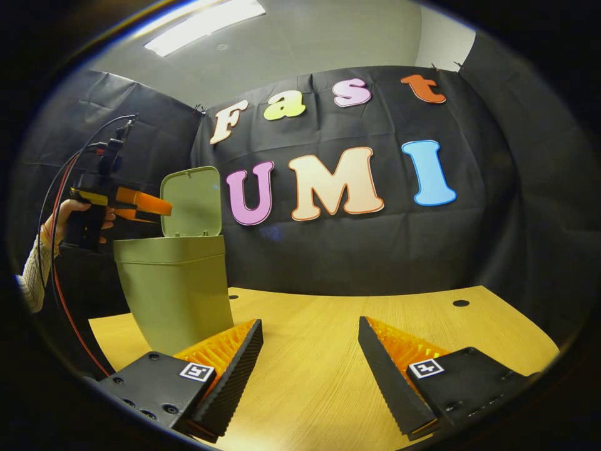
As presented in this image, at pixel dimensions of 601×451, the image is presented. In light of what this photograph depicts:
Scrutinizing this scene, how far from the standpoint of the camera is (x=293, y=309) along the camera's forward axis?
0.626 m

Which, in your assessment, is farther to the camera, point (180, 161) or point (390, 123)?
point (180, 161)

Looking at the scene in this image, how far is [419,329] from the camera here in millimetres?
351

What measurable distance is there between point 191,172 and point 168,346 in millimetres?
480

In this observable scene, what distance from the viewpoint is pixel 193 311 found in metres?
0.280

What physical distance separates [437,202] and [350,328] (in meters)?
0.576

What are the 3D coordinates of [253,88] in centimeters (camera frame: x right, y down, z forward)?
(-37.4, -118.7, 113.1)

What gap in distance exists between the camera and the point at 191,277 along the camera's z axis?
29.3cm

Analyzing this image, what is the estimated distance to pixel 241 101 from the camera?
1106 mm

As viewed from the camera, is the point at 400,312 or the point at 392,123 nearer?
the point at 400,312

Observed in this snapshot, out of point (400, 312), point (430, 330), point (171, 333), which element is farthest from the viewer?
point (400, 312)

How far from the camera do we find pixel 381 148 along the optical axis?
700mm

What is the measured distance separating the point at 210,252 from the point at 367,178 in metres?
0.629

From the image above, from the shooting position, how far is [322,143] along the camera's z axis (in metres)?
0.819

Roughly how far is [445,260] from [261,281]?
836 millimetres

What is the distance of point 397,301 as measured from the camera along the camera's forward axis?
0.574 metres

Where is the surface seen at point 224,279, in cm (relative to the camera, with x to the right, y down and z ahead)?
(-17.1, 13.4, 40.5)

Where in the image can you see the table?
[322, 376]
